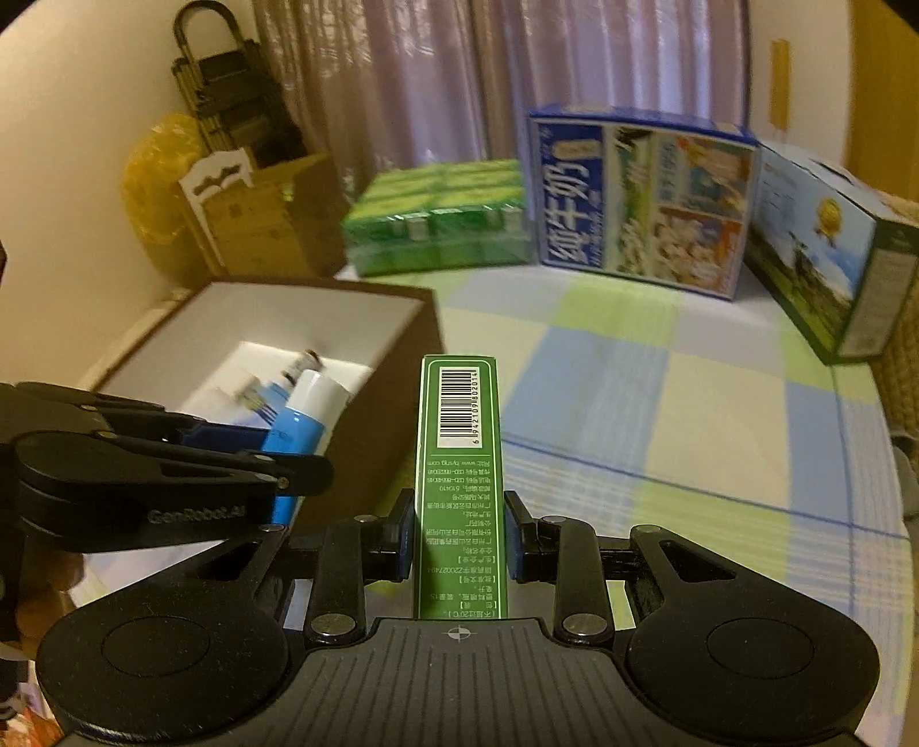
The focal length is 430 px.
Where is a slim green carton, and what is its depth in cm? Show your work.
Position in the image: (458, 459)
Edge pixels: (415, 487), (503, 486)
Size in the image = √((503 - 415)² + (487 - 486)²) = 88 px
True size ≈ 2.7 cm
Distance = focal length · true size / size in the image = 430 · 2.7 / 88 = 13.2 cm
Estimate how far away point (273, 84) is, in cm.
144.3
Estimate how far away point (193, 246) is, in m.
1.301
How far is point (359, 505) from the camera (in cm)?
33.6
